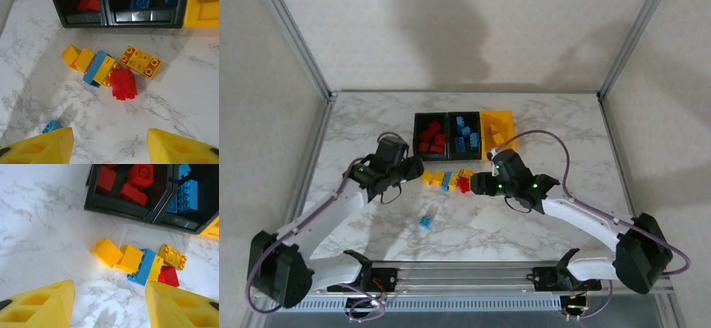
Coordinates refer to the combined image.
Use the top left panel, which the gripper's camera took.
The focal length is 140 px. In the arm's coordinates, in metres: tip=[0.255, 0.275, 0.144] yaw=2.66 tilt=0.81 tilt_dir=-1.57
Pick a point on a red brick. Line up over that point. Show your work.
Red brick: at (123, 84)
Going straight down, the gripper lands at: (148, 126)
Gap right in the image ~ -0.027 m
Gap up in the image ~ 0.063 m
Image right, in the arm's axes = (cos(yaw), sin(yaw)) = (cos(2.66), sin(2.66)) = (-0.886, 0.463)
Image up, in the arm's axes = (-sin(yaw), cos(yaw)) = (-0.463, -0.886)
Move = gap right * image right + gap up * image up = -0.027 * (-0.886, 0.463) + 0.063 * (-0.463, -0.886) = (-0.005, -0.068) m
Goal = tip + move = (0.255, 0.275) + (-0.005, -0.068) = (0.250, 0.207) m
Distance to move = sqrt((-0.005)**2 + (-0.068)**2) = 0.068 m
Lined up before the move (within 0.02 m)? 0.068 >= 0.02, so no
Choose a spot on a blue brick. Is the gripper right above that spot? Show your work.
Blue brick: at (94, 68)
Going straight down, the gripper lands at: (148, 126)
Gap right in the image ~ -0.078 m
Gap up in the image ~ 0.098 m
Image right, in the arm's axes = (cos(yaw), sin(yaw)) = (cos(2.66), sin(2.66)) = (-0.886, 0.463)
Image up, in the arm's axes = (-sin(yaw), cos(yaw)) = (-0.463, -0.886)
Move = gap right * image right + gap up * image up = -0.078 * (-0.886, 0.463) + 0.098 * (-0.463, -0.886) = (0.024, -0.123) m
Goal = tip + move = (0.255, 0.275) + (0.024, -0.123) = (0.279, 0.152) m
Distance to move = sqrt(0.024**2 + (-0.123)**2) = 0.125 m
Lined up (within 0.02 m)? 0.125 >= 0.02, so no
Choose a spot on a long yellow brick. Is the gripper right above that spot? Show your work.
Long yellow brick: at (140, 62)
Going straight down, the gripper lands at: (148, 126)
Gap right in the image ~ -0.001 m
Gap up in the image ~ 0.099 m
Image right, in the arm's axes = (cos(yaw), sin(yaw)) = (cos(2.66), sin(2.66)) = (-0.886, 0.463)
Image up, in the arm's axes = (-sin(yaw), cos(yaw)) = (-0.463, -0.886)
Move = gap right * image right + gap up * image up = -0.001 * (-0.886, 0.463) + 0.099 * (-0.463, -0.886) = (-0.045, -0.088) m
Goal = tip + move = (0.255, 0.275) + (-0.045, -0.088) = (0.210, 0.187) m
Distance to move = sqrt((-0.045)**2 + (-0.088)**2) = 0.099 m
Lined up (within 0.02 m)? 0.099 >= 0.02, so no
